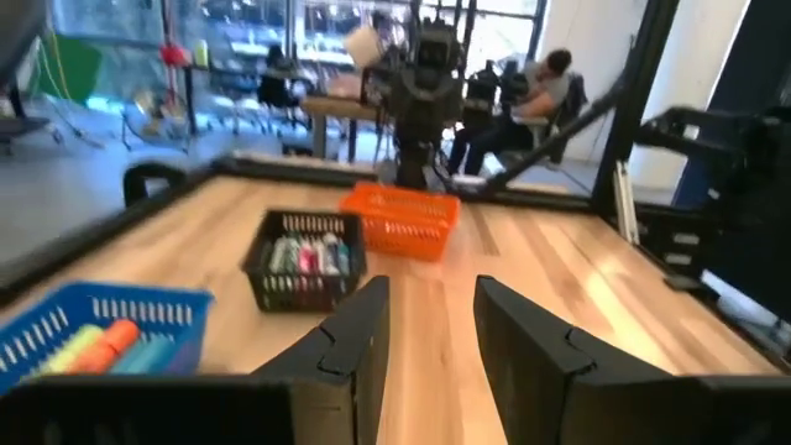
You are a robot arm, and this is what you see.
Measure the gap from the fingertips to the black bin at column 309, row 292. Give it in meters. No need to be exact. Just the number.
0.28
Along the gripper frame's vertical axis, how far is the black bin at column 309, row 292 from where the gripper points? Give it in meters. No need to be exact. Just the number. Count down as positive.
0.13
